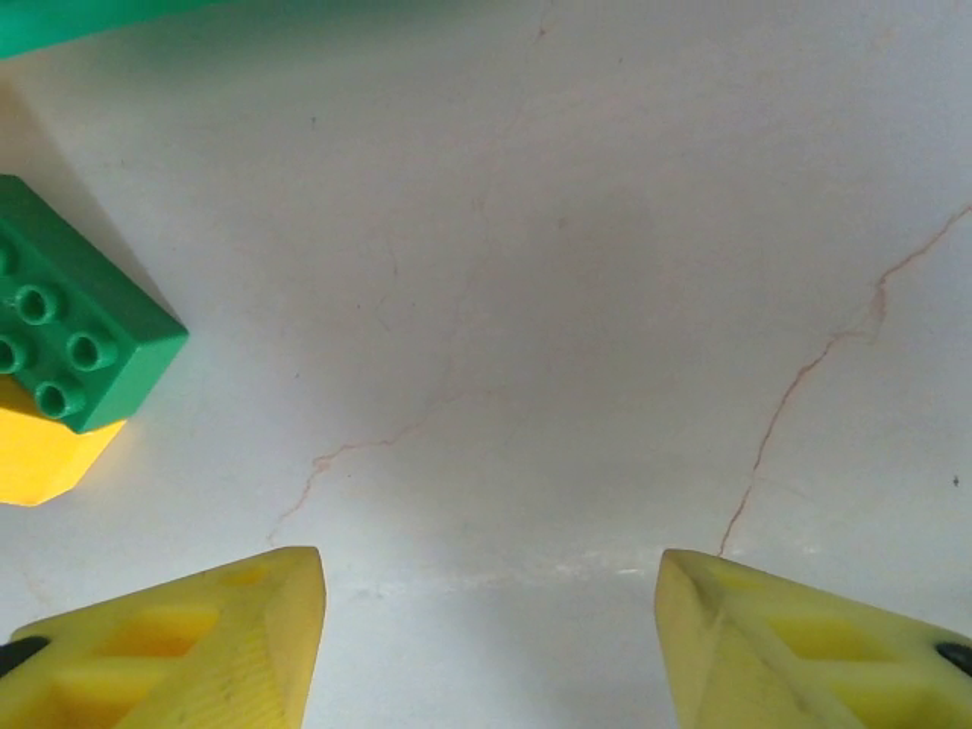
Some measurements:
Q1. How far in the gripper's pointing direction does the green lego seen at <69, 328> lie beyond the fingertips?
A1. about 2.3 in

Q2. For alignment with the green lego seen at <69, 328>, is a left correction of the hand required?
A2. yes

